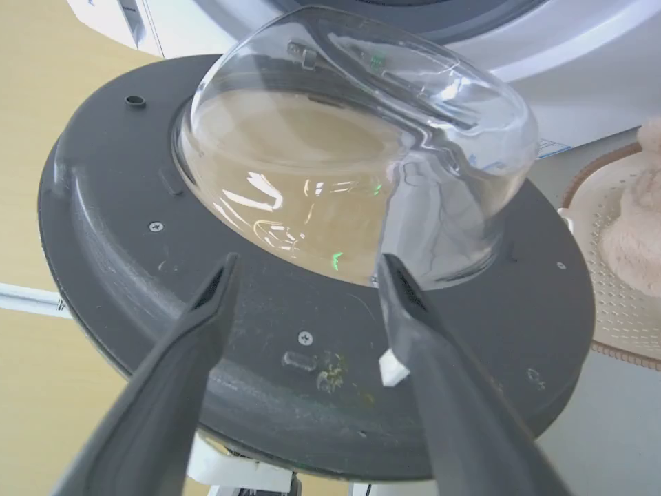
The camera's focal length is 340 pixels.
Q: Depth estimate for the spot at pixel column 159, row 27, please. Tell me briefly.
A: About 42.8 cm.
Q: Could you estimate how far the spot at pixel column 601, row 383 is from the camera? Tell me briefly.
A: Roughly 51.1 cm.
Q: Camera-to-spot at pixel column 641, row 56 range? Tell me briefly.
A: Roughly 37.2 cm from the viewpoint.
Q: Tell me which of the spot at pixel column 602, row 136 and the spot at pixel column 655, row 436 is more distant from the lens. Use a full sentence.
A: The spot at pixel column 602, row 136 is the more distant one.
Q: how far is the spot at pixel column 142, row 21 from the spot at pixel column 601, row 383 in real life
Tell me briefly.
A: Somewhere around 81.9 cm.
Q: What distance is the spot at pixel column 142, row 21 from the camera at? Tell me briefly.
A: Looks like 41.8 cm.
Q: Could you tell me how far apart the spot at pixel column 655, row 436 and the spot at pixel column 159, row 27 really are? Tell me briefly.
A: My estimate is 84.2 cm.
